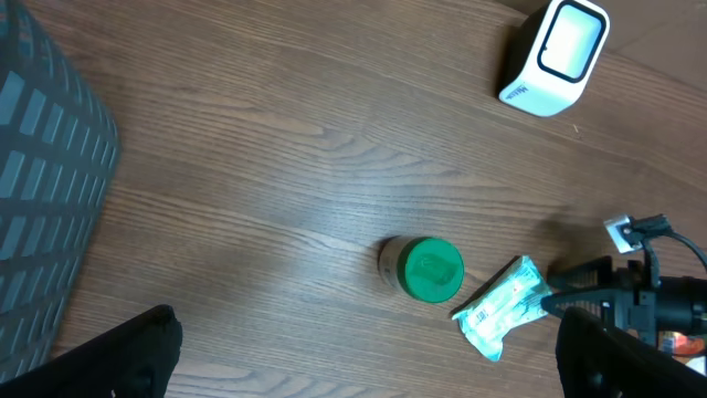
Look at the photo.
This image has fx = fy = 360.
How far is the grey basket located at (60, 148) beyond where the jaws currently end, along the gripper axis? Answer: 15.6 centimetres
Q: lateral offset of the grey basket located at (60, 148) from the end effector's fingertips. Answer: left by 19.6 centimetres
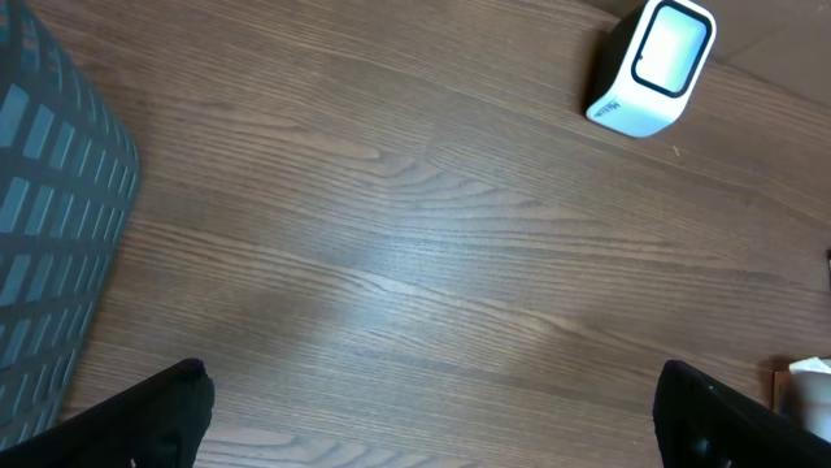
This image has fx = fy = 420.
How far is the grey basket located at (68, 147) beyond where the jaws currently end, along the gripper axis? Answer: 15.2 centimetres
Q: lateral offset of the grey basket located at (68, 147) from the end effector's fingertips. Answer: left by 18.9 centimetres
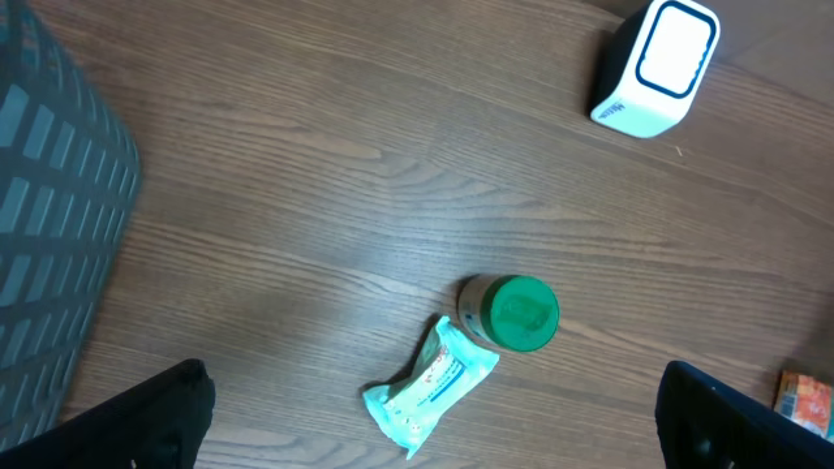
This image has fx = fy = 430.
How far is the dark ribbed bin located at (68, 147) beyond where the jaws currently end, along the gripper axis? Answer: 16.7 centimetres
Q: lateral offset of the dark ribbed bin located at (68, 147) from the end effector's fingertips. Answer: left by 20.1 centimetres
